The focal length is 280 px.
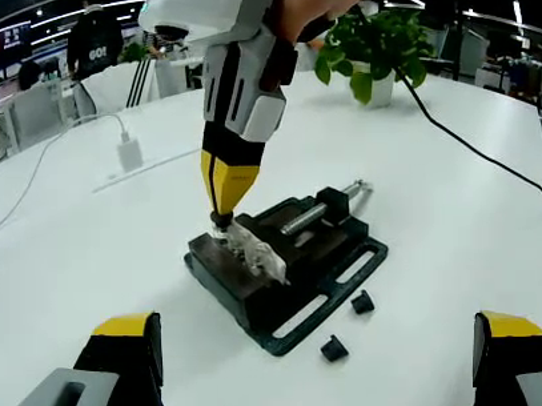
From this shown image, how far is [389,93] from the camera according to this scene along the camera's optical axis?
698 millimetres

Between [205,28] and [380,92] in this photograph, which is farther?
[380,92]

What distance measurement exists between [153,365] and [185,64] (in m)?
3.484

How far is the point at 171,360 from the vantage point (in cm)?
17.8

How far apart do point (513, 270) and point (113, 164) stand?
64.7 cm

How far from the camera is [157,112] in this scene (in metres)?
0.822

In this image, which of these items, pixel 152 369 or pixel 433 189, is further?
pixel 433 189

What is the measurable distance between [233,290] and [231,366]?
57 mm

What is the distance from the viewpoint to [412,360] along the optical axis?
0.161m

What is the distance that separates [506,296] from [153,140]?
66.5 cm

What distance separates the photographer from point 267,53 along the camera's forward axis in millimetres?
141

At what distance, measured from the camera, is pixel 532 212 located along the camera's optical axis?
0.921 feet

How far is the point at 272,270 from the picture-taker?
0.197m

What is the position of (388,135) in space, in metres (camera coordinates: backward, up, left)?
(-0.539, 0.143, -0.241)

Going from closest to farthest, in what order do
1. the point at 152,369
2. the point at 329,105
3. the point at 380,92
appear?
the point at 152,369, the point at 380,92, the point at 329,105

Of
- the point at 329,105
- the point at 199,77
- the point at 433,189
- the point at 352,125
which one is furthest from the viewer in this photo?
the point at 199,77

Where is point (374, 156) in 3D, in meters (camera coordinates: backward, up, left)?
(-0.451, 0.080, -0.175)

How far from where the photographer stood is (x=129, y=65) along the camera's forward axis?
96.7 cm

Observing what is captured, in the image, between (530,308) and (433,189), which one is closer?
(530,308)

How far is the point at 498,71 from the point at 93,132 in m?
5.042

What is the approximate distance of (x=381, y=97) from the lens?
68.5 cm

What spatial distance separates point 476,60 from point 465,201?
5.081 metres

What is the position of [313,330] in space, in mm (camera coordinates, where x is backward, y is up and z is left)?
(-195, -96, -30)
